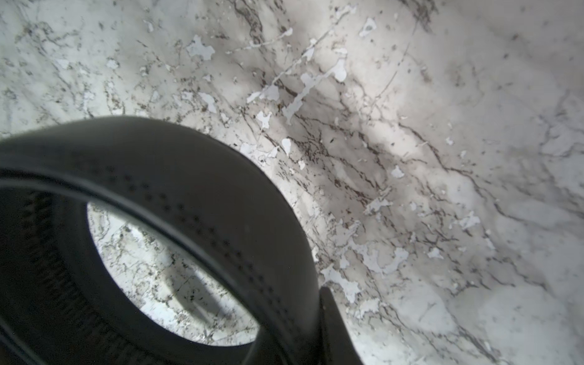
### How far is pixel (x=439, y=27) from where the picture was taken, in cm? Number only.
10.8

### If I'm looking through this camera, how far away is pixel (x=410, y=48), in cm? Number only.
11.0

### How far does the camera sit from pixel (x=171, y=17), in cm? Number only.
12.3

